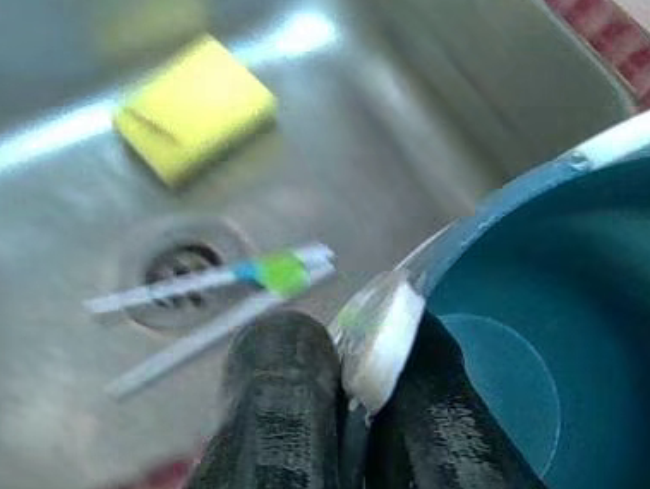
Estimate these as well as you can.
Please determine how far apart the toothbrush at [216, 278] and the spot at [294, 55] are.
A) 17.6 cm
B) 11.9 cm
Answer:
A)
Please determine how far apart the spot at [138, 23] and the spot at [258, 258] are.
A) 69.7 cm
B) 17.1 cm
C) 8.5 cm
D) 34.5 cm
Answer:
B)
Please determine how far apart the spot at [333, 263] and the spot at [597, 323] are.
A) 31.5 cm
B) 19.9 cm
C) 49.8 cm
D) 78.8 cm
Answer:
A)
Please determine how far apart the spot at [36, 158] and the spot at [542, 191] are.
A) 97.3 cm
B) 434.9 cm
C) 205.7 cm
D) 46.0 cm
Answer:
D)
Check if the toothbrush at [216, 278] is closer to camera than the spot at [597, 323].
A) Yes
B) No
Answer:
B)
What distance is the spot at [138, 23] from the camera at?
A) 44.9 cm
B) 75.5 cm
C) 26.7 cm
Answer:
A)
